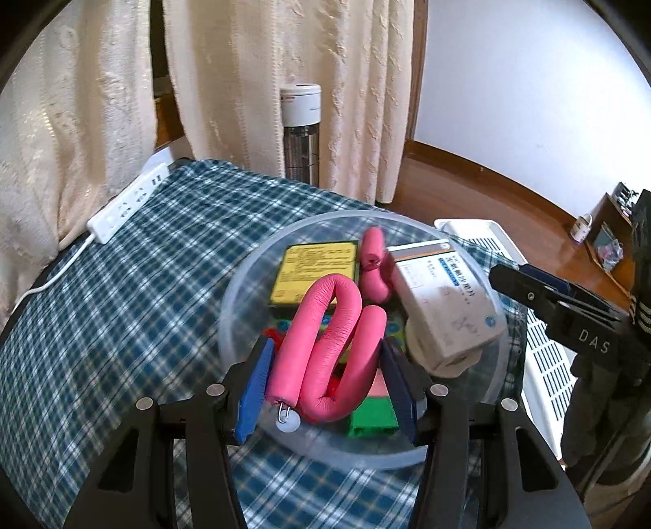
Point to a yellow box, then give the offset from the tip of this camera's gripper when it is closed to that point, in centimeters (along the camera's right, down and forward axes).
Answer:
[313,269], offset (-0.9, -4.0, 6.2)

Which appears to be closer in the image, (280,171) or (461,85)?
(280,171)

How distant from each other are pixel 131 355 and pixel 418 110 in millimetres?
2616

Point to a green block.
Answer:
[372, 419]

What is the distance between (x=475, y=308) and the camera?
16.1cm

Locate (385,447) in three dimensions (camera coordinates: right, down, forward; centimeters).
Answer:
(4.0, 11.6, 13.7)

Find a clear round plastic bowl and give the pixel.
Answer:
[240,293]

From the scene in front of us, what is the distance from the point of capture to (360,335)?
0.381 ft

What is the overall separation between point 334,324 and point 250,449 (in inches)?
4.44

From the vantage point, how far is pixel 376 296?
184 mm

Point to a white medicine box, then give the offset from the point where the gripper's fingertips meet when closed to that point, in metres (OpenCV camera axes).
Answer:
[444,301], offset (0.085, -0.016, 0.035)

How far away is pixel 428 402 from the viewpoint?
73 millimetres

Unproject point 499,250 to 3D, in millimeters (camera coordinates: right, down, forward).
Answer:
(381, -55, 454)

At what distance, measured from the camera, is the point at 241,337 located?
171mm

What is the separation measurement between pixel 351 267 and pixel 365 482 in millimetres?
157

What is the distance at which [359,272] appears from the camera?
7.41 inches

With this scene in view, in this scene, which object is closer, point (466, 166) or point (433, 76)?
point (433, 76)

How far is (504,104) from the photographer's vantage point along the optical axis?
54.01 inches

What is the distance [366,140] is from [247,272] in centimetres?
109.8

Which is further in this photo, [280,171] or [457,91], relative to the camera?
[457,91]

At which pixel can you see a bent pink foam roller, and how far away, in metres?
[326,338], 0.116 metres

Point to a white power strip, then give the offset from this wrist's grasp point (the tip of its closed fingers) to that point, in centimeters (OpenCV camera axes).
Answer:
(126, 204), offset (-32.9, -15.3, 17.3)

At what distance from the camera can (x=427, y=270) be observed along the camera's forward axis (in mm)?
184
